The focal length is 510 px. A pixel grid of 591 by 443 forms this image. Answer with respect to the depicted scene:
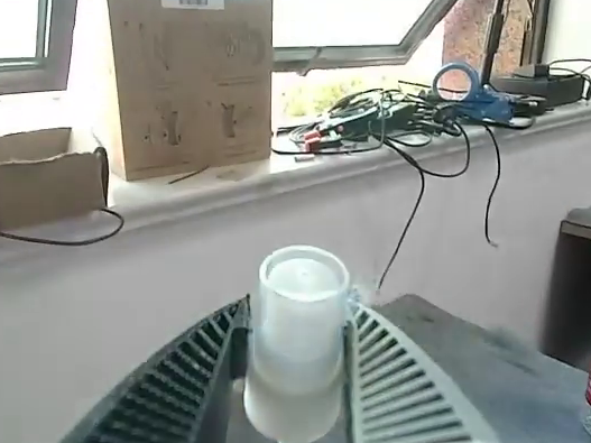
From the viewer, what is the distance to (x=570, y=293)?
132.1cm

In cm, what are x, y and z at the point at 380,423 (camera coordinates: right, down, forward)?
(1.5, 3.5, 8.8)

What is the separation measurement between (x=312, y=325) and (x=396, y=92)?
30.94 inches

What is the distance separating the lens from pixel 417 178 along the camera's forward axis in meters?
0.79

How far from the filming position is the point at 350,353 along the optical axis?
108 mm

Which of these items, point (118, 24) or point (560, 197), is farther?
point (560, 197)

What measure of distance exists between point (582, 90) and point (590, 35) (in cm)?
13.2

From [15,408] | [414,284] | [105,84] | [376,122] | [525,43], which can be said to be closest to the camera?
[15,408]

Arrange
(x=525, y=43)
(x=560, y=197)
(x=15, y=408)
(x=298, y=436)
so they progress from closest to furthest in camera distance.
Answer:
(x=298, y=436) → (x=15, y=408) → (x=560, y=197) → (x=525, y=43)

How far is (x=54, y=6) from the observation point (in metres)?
0.77

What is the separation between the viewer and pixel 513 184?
39.44 inches

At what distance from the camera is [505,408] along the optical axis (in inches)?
23.28

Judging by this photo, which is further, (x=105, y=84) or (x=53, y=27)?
(x=53, y=27)

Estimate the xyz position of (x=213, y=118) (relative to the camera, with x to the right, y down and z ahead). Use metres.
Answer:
(-0.092, -0.116, 0.570)

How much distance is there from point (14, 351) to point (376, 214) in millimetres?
496

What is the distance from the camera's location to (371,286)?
79.0 cm

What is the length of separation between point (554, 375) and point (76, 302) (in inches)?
22.60

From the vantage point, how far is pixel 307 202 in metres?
0.65

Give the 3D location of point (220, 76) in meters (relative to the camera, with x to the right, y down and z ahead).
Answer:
(-0.083, -0.159, 0.560)

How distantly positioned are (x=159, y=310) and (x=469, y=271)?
645 millimetres

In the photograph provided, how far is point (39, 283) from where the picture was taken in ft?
1.49

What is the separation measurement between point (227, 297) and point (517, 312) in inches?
32.15

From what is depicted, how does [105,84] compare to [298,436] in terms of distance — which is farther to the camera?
[105,84]
